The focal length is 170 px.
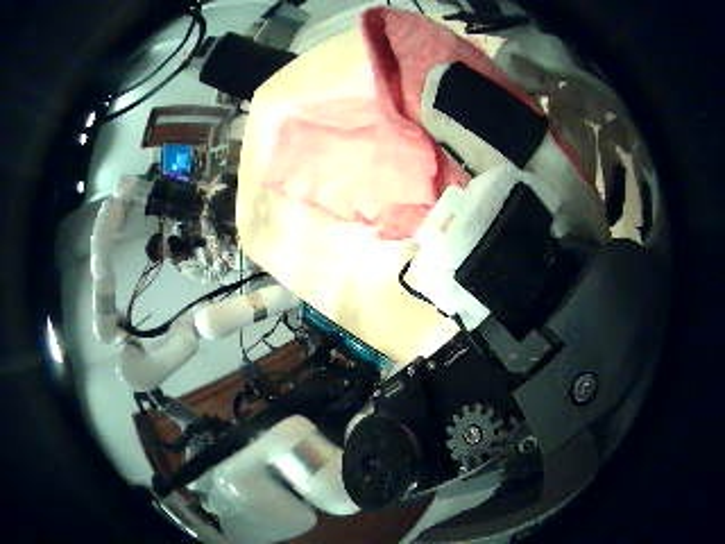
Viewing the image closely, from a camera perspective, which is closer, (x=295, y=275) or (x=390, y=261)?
(x=390, y=261)

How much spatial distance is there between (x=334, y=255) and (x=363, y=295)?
0.10 metres

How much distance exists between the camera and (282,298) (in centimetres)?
50.9

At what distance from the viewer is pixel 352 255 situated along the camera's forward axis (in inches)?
12.81

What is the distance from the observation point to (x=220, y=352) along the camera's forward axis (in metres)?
1.28

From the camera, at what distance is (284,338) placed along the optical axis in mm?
1739

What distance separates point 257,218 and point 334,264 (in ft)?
1.32

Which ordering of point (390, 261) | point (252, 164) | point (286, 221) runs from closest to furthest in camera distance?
point (390, 261) → point (286, 221) → point (252, 164)

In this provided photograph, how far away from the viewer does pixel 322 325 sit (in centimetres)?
51.7

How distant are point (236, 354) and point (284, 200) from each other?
1710mm

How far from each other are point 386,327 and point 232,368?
1721mm

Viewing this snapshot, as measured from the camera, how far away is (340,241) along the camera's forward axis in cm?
33.4

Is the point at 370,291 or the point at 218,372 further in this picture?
the point at 218,372

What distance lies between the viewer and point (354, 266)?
32.7cm

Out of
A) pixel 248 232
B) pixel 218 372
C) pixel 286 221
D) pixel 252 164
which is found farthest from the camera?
pixel 218 372

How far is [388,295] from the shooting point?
0.30 metres

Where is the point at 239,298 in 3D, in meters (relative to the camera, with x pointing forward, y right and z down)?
(0.425, -0.341, 0.089)

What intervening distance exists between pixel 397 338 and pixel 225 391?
167.5 cm

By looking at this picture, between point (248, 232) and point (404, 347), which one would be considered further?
point (248, 232)

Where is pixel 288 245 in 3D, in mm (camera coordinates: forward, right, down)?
(452, -191, -59)

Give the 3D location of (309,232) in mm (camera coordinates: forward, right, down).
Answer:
(387, -113, -82)

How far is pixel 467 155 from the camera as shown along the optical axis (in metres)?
0.17

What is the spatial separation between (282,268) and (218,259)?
134.9 centimetres
